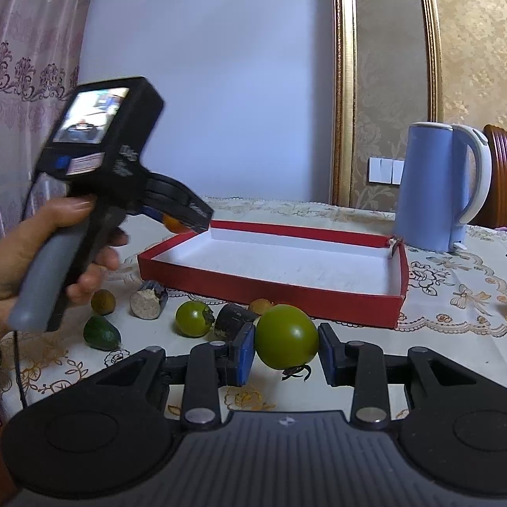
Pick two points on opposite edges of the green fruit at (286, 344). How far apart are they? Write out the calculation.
Actual span ~ 3.0 cm
Edge pixels: (286, 305), (286, 369)
Apparent span = 369 - 305 = 64 px
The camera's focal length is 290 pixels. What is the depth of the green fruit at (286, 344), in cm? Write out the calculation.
Depth = focal length * actual span / apparent span = 290 * 3.0 / 64 = 13.6 cm
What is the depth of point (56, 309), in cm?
14.8
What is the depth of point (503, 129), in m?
0.874
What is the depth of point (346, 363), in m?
0.095
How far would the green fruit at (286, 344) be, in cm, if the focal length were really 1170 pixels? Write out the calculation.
Depth = focal length * actual span / apparent span = 1170 * 3.0 / 64 = 54.8 cm
